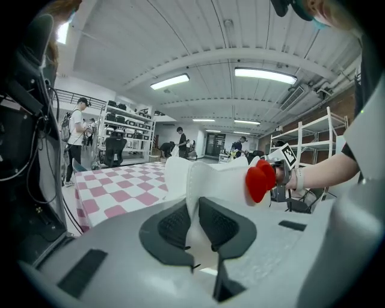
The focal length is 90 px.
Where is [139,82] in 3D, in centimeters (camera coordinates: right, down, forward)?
(-162.4, -215.1, 208.3)

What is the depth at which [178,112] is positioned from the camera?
502.1 cm

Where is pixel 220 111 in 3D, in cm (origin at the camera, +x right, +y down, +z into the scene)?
(134.3, -208.3, 413.2)

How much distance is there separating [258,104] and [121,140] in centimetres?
433.0

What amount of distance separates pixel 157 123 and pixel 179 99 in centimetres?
298.8

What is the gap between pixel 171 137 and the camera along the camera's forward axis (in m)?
5.717

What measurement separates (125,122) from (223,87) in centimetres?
338.5

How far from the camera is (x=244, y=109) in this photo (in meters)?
3.395

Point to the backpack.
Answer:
(202, 187)

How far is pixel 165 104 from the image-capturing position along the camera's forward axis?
4.071m

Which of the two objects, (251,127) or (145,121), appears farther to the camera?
(251,127)

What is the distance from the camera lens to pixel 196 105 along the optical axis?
3.928 m

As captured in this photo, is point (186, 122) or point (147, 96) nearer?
point (147, 96)

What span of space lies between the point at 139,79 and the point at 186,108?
2.662 metres

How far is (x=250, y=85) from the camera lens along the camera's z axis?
193.7 cm

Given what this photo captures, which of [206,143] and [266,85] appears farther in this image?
[206,143]

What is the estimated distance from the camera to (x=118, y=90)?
92.83 inches

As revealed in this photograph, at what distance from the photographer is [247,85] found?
198.9 centimetres
